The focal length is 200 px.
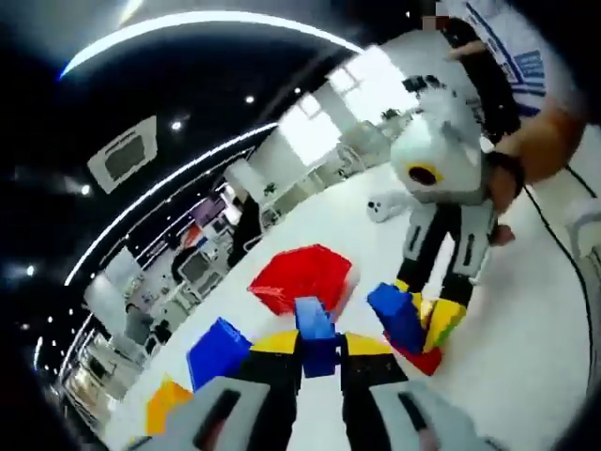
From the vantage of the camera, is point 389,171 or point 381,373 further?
point 389,171

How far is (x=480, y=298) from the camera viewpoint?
15.9cm

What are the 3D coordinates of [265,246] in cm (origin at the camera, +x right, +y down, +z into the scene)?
(-22.1, 2.7, 89.3)

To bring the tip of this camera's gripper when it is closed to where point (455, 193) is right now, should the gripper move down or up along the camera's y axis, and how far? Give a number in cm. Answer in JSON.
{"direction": "up", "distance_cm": 8.6}

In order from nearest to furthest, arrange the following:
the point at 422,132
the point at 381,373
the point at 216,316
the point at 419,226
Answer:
the point at 381,373
the point at 422,132
the point at 419,226
the point at 216,316

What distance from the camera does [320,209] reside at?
0.85 m

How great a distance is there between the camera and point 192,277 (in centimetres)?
211.2

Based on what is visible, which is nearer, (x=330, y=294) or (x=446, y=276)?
(x=446, y=276)

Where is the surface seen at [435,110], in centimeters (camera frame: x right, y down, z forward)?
(8.8, -9.5, 10.2)

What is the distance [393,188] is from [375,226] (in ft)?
0.67

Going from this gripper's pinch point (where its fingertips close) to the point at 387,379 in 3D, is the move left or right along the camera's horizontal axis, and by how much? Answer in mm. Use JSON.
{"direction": "right", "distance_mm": 31}

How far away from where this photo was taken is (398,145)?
136 millimetres

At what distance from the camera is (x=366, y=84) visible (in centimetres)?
285.1

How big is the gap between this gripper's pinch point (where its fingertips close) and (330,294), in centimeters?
18.8

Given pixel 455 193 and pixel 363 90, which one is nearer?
pixel 455 193

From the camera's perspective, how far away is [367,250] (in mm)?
389

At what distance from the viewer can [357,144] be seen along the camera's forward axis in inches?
59.74

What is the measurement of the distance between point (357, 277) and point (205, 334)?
309 millimetres

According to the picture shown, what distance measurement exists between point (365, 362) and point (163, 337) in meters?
3.06

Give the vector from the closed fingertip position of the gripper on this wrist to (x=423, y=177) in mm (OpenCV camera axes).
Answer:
(85, -98, 4)

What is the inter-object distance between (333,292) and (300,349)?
0.695 ft

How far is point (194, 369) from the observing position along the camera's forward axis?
23.3 centimetres

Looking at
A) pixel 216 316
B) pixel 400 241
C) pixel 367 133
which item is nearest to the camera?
pixel 400 241

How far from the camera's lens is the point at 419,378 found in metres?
0.14

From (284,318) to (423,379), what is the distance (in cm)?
28.2

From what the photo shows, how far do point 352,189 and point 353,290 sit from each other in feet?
1.96

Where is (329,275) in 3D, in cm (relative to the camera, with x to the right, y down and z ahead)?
(2.5, 5.7, 32.3)
